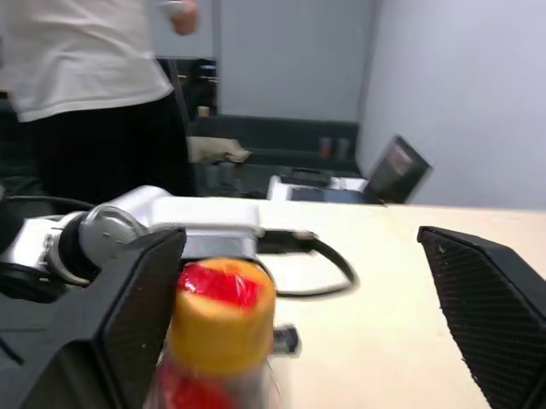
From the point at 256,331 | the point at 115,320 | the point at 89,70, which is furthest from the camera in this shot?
the point at 89,70

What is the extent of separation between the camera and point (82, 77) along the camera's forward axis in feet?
2.610

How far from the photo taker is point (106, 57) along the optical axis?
811 millimetres

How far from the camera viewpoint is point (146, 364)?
0.072 m

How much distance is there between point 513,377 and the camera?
0.066m

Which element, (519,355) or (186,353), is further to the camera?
(186,353)

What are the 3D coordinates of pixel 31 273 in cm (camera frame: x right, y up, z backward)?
(-18.7, -5.4, -26.3)

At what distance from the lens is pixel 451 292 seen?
88 mm

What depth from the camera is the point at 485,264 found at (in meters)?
0.073

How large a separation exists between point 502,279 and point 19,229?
326 millimetres

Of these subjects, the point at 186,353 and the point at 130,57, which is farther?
the point at 130,57

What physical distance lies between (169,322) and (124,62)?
906 mm

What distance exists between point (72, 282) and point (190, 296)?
0.226m

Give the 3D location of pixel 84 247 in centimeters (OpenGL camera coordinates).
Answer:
(-14.2, -3.2, -25.7)

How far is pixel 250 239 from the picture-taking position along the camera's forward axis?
15.4cm

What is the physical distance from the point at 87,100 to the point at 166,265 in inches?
34.32

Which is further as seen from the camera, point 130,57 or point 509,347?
point 130,57

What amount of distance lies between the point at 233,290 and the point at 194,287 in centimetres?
1.1

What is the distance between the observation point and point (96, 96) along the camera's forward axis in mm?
812

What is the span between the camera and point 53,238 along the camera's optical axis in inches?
10.58

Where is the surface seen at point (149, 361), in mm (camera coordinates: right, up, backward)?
(-26, -34, -74)

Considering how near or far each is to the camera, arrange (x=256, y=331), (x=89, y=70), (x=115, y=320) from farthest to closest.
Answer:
(x=89, y=70) > (x=256, y=331) > (x=115, y=320)

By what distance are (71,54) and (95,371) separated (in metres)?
0.925
